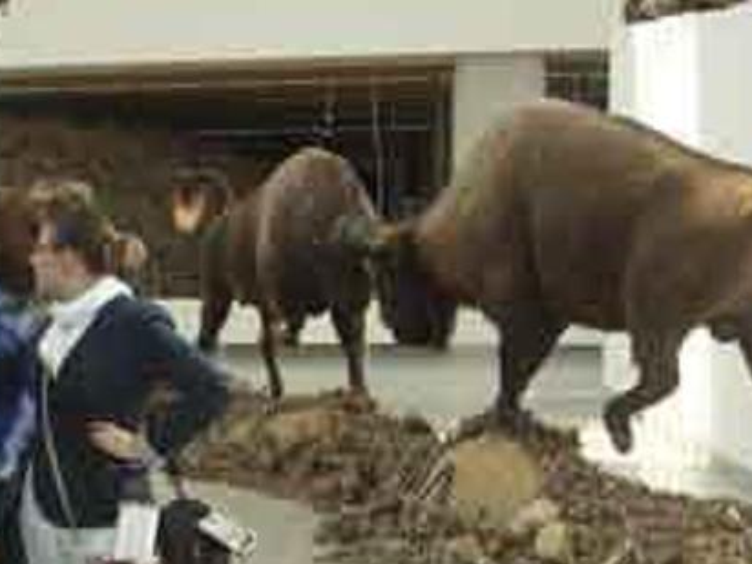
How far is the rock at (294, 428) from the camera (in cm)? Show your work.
Opposite edges: (263, 431), (333, 425)
Actual size ≈ 34.3 cm
Size in pixels = √((333 - 263)² + (431 - 425)²) = 70 px
Focal length ≈ 2270 px
Distance from the camera = focal length × actual size / size in pixels = 2270 × 34.3 / 70 = 1112.3 cm
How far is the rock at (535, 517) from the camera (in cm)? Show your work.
Opposite edges: (507, 523), (560, 518)
Actual size ≈ 18.9 cm
Size in pixels = √((560 - 507)² + (523 - 518)²) = 53 px
Distance from the camera = focal length × actual size / size in pixels = 2270 × 18.9 / 53 = 809.5 cm
